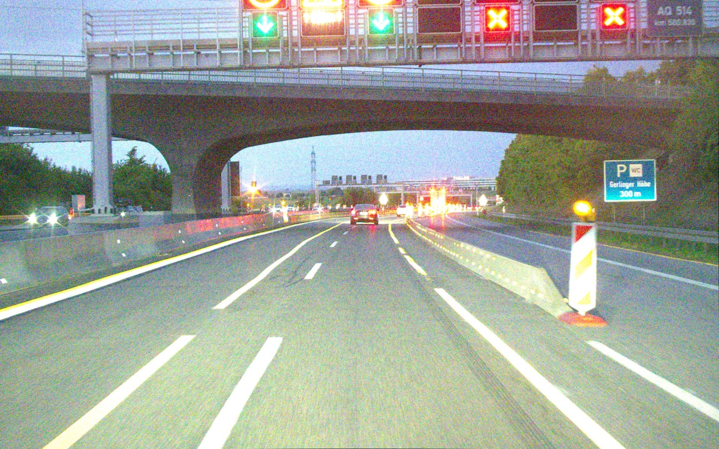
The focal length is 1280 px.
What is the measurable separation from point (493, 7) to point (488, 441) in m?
34.2

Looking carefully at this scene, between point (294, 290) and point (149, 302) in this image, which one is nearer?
point (149, 302)

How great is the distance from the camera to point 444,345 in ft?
46.1

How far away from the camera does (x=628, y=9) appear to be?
39500 mm

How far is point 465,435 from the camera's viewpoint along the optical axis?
8.55 m

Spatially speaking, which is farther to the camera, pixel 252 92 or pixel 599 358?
pixel 252 92

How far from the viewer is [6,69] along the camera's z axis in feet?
200

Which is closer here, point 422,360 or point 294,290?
point 422,360

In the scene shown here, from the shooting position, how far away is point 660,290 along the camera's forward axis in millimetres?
22646

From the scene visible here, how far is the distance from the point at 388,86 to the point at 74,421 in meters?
60.9

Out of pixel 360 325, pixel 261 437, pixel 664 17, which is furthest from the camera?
pixel 664 17

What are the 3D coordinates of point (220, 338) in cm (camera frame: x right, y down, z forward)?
(-155, 133, 1455)

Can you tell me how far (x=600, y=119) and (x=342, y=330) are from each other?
64.4 m

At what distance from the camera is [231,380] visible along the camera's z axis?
1106 cm

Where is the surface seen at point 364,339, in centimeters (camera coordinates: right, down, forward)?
(9, 136, 1469)

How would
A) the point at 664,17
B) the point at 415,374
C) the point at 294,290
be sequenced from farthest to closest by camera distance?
the point at 664,17, the point at 294,290, the point at 415,374

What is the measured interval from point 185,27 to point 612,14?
13.2 m

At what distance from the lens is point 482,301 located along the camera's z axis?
2031cm

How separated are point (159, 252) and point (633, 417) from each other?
87.2 feet

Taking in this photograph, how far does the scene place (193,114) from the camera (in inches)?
2623

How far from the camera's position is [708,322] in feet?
55.1

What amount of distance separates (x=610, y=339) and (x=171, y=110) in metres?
53.3

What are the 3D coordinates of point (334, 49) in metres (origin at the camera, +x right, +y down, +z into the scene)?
(-0.71, -5.30, 40.05)
